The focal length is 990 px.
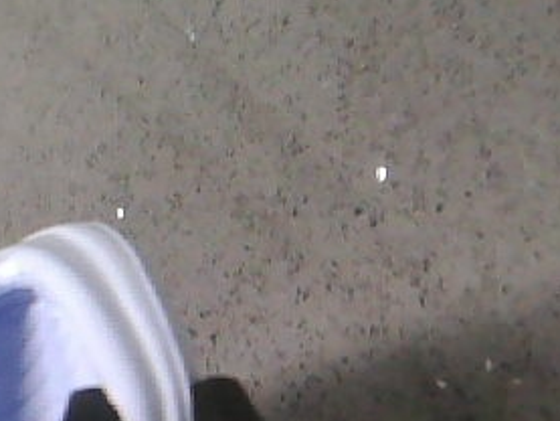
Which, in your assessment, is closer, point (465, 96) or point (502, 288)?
point (502, 288)

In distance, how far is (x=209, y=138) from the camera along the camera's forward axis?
1.424 feet

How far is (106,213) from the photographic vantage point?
0.448 metres

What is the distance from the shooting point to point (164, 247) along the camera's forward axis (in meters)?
0.416

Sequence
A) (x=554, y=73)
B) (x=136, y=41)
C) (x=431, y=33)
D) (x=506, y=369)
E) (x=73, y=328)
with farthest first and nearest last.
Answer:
(x=136, y=41) → (x=431, y=33) → (x=554, y=73) → (x=506, y=369) → (x=73, y=328)

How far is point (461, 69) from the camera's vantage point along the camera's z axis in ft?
1.231

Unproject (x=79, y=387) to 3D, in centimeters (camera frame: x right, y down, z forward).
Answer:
(-2.4, 2.2, 11.9)

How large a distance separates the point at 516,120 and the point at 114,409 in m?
0.272

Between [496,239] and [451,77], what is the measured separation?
7.2 cm

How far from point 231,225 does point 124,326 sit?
290mm

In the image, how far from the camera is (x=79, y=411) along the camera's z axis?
0.104 meters

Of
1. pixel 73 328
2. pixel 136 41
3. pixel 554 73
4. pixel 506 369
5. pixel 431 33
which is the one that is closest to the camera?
pixel 73 328

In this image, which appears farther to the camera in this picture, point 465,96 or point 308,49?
point 308,49

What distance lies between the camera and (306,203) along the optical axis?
15.19 inches

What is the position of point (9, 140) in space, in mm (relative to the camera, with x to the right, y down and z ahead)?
(-146, -38, 522)

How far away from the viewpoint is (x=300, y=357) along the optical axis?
1.159 ft

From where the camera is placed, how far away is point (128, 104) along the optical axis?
0.478 metres

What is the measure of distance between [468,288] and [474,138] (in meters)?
0.057

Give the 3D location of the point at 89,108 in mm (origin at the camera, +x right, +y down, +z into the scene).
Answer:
(-96, -52, 495)

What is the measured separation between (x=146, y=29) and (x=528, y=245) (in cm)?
24.8

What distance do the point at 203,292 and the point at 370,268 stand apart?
7.4 centimetres

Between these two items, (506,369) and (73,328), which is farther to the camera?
(506,369)

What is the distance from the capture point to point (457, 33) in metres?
0.385
